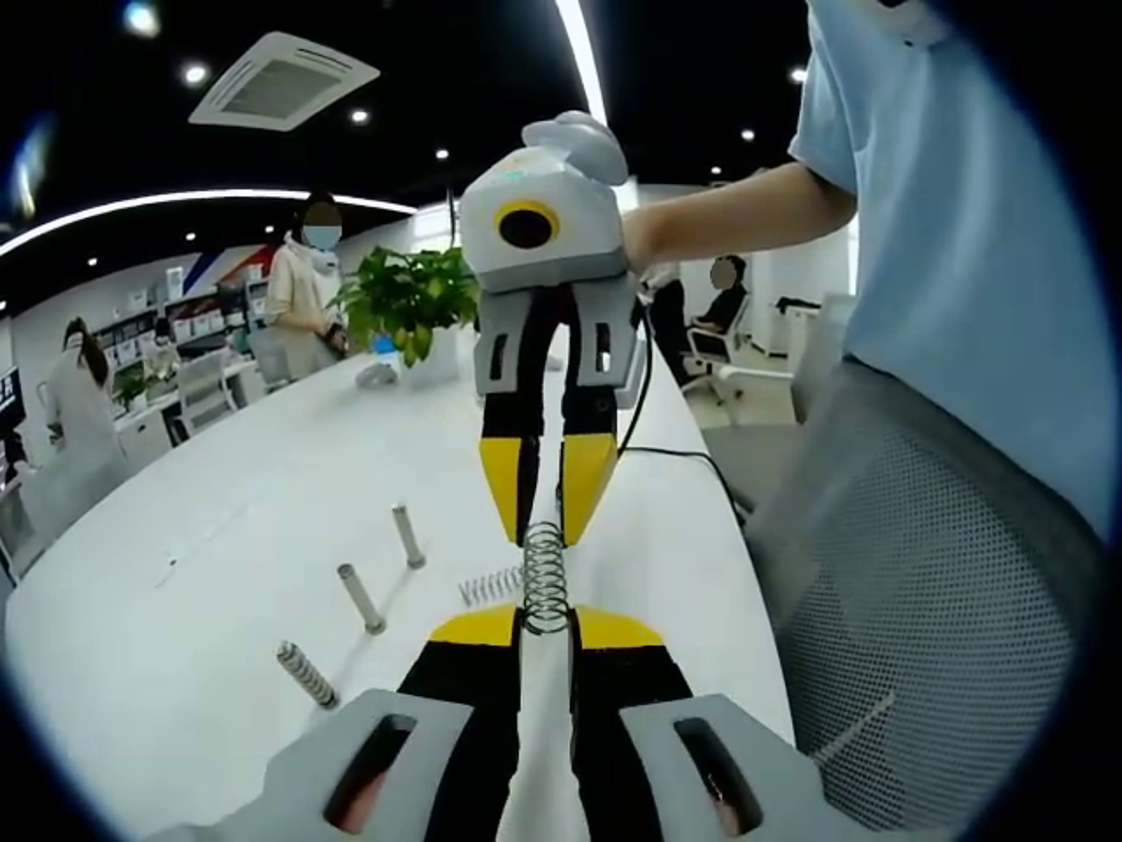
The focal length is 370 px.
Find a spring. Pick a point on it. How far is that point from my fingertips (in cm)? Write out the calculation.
Where the fingertips would meet: at (562, 609), depth ≈ 11.6 cm
Spring: at (544, 553), depth ≈ 14.8 cm
Forward = object depth − fingertip depth = 14.8 − 11.6 = 3.2 cm
Right of the fingertips ≈ -0.7 cm
Down from the fingertips ≈ -1.0 cm
Total distance = √(forward² + right² + down²) = √(3.2² + (-0.7)² + (-1.0)²) = 3.4 cm
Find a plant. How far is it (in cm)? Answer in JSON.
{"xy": [404, 297], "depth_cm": 66.5}
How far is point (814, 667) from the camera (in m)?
0.17
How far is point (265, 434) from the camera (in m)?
0.61
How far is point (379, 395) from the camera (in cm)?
76.7
